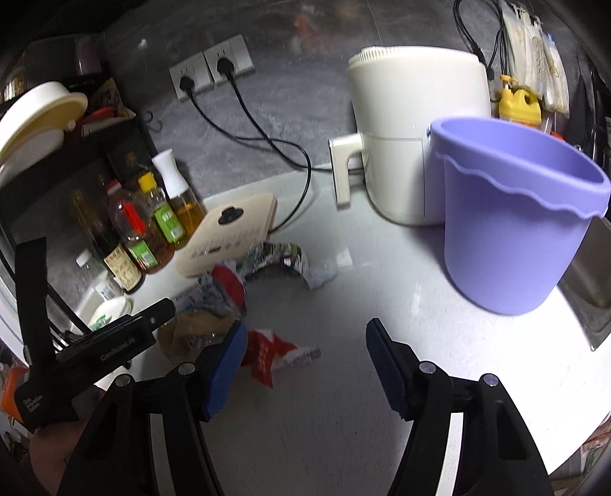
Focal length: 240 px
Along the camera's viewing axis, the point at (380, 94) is 21.7 centimeters out.
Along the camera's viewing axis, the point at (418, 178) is 26.6 centimeters out.
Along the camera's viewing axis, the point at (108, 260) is 34.3 centimeters out.
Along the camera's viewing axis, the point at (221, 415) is 18.6 centimeters out.
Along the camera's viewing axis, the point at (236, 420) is 18.0 centimeters out.
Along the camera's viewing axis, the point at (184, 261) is 37.7 centimeters out.
